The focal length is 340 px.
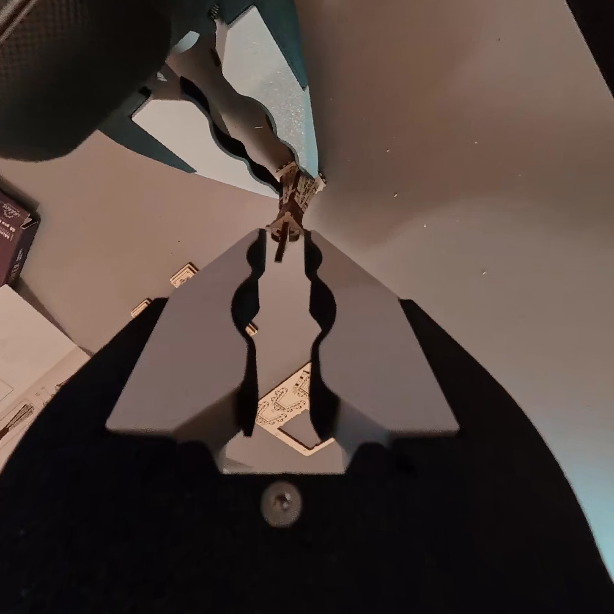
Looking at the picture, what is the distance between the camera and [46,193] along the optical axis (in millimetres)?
245

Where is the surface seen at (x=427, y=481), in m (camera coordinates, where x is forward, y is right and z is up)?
(0.061, 0.019, -0.028)

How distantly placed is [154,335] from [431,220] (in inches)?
8.26

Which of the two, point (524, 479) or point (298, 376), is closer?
point (524, 479)

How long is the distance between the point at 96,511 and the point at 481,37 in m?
0.251

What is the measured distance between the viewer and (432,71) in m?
0.187

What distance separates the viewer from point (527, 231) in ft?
0.782

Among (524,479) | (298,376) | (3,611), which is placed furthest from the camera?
(298,376)

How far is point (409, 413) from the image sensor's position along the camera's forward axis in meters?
0.071

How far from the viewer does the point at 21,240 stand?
0.836 ft

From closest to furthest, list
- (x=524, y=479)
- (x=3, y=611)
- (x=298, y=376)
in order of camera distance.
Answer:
(x=3, y=611), (x=524, y=479), (x=298, y=376)

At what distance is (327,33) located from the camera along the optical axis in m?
0.178

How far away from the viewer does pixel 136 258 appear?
0.272 meters

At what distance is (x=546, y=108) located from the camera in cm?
19.5

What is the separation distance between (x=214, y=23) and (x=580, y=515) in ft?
0.536

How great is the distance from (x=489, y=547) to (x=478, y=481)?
1.2 cm

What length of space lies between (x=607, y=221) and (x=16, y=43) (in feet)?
0.994

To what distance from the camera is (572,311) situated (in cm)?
27.2

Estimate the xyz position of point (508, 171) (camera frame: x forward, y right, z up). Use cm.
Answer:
(21.6, 12.6, 8.8)

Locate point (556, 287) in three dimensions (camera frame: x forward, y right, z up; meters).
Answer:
(0.262, 0.180, 0.017)

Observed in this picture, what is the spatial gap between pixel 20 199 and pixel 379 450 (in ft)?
1.065
